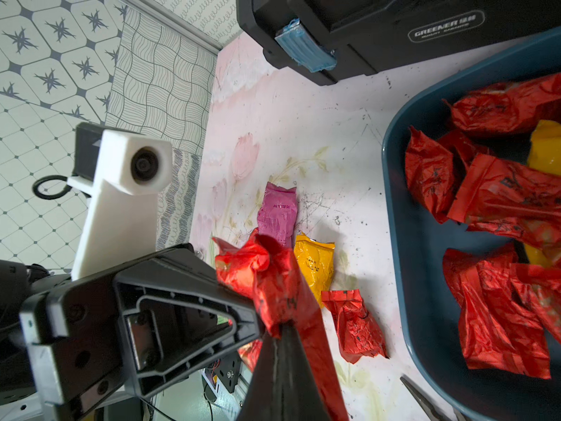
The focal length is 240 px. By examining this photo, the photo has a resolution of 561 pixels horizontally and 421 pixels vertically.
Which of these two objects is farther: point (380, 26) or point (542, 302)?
point (380, 26)

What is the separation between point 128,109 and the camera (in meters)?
0.642

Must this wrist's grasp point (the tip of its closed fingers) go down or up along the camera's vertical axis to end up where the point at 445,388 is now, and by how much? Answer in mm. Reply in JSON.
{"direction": "down", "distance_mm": 78}

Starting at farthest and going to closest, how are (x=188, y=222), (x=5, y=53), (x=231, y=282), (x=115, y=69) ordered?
(x=188, y=222) > (x=115, y=69) > (x=5, y=53) > (x=231, y=282)

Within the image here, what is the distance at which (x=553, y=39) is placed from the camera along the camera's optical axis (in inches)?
6.34

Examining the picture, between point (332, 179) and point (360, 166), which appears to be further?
point (332, 179)

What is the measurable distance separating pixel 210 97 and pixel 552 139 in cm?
83.1

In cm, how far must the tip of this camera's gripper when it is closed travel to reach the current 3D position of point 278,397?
3.4

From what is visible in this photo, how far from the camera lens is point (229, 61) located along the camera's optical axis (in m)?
0.679

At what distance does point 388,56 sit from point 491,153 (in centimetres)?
15.5

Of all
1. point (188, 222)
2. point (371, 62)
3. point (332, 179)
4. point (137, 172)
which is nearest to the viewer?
point (137, 172)

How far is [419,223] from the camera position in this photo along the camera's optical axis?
0.253 m

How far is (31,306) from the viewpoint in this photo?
0.359 feet

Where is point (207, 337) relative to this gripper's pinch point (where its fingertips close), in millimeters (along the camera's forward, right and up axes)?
(38, -41, -18)

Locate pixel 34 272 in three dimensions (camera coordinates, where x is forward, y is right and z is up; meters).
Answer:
(0.164, -0.173, -0.041)

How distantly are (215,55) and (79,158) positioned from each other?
808 mm

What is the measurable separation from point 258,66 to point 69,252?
0.641 meters

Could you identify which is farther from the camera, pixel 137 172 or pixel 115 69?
pixel 115 69

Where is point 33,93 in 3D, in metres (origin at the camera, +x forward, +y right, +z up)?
(0.523, -0.563, 0.248)

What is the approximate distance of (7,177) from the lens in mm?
515

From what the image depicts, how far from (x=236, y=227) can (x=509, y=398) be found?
0.470m

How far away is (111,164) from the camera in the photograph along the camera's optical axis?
12.6 cm

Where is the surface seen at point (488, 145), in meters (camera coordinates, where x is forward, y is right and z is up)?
(0.225, 0.197, 0.058)

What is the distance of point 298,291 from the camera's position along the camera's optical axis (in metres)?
0.094

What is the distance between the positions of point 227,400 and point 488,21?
25.56 inches

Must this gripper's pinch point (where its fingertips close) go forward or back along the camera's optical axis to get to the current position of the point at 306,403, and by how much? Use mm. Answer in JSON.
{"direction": "back", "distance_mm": 37}

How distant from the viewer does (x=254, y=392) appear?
0.065 m
